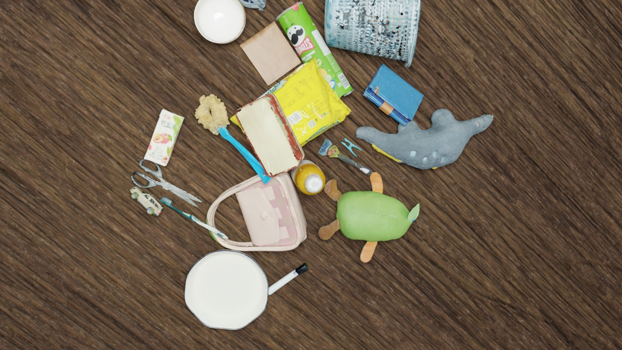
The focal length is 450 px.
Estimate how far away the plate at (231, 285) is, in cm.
110.8
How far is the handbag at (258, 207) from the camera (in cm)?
108.3
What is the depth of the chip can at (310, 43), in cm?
104.2
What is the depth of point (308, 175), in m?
0.986
